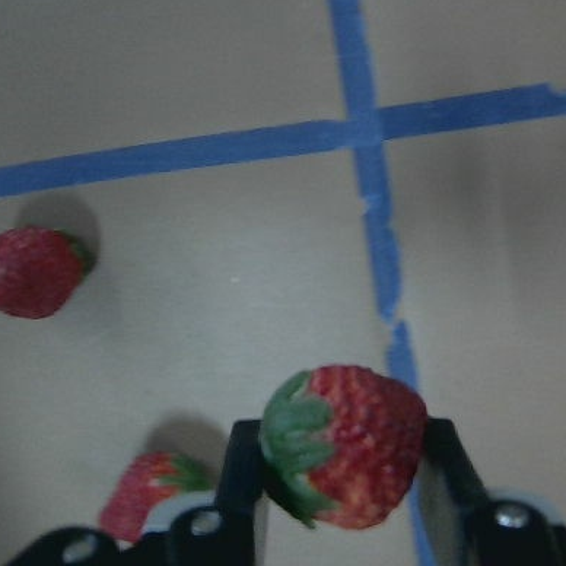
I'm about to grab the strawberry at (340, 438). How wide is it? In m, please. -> roughly 0.034 m
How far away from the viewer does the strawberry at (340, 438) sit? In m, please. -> roughly 0.135 m
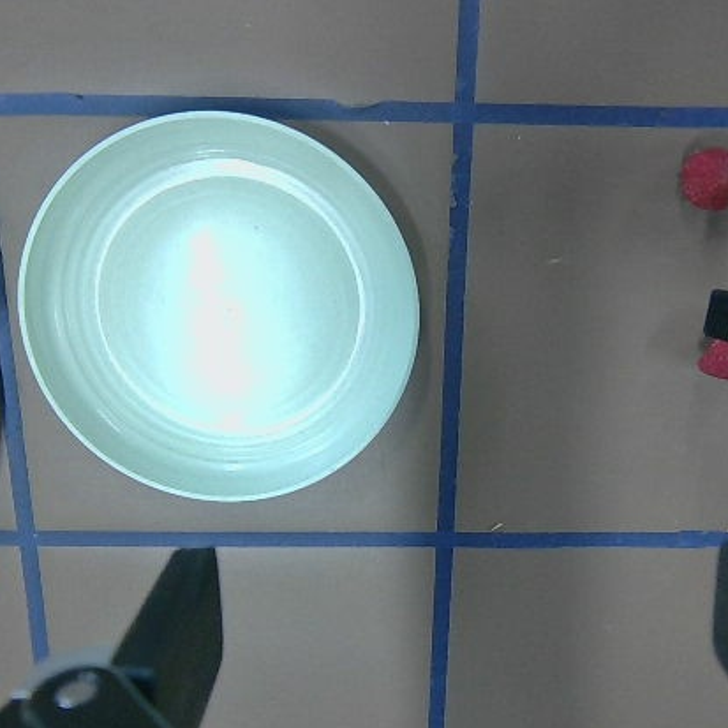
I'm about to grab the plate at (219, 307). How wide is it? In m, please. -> roughly 0.196 m
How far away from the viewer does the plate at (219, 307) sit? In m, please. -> roughly 0.423 m
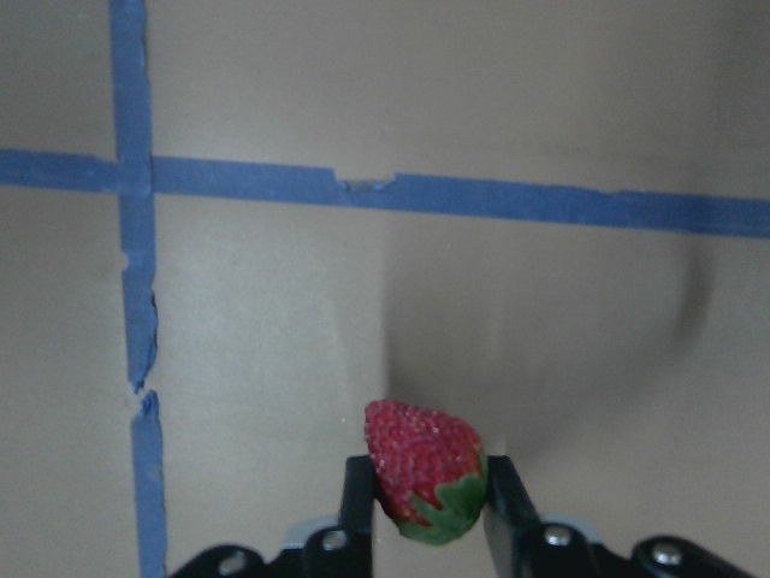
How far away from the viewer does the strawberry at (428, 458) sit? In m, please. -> roughly 0.138 m
